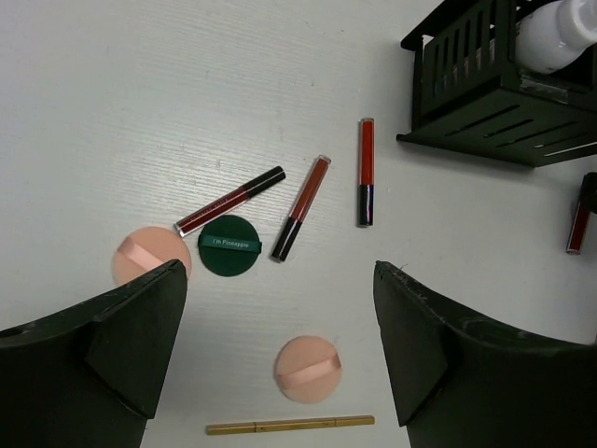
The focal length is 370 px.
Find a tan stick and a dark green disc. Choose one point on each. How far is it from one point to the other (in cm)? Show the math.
Tan stick: pixel (289, 425), depth: about 31.8 cm
Dark green disc: pixel (229, 246), depth: about 30.7 cm
Gap in the image plane: about 16.4 cm
Depth gap = 31.8 - 30.7 = 1.1 cm
Straight-line distance = sqrt(gap in the image plane^2 + depth gap^2) = sqrt(16.4^2 + 1.1^2) = 16.4 cm
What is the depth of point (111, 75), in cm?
29.8
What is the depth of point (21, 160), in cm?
27.5
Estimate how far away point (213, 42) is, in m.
0.32
